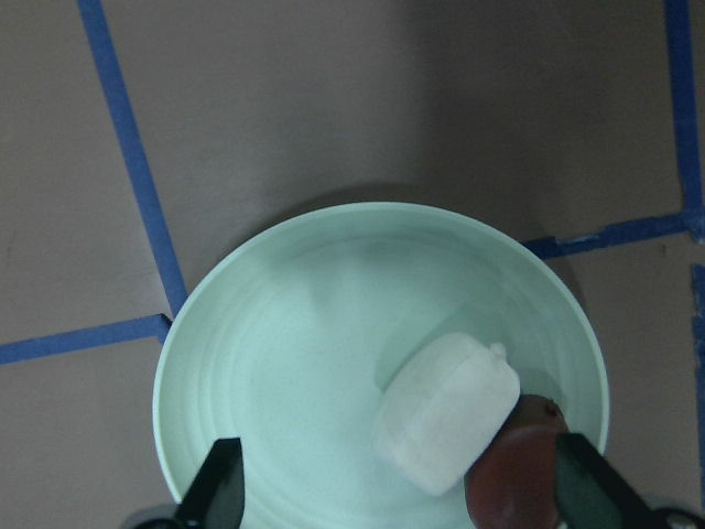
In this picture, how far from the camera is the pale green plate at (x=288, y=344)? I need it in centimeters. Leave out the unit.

23.8

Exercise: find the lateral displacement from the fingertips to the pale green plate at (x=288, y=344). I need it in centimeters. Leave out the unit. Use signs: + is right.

-4.5

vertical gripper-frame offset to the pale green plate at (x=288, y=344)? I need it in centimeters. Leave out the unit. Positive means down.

-1.2

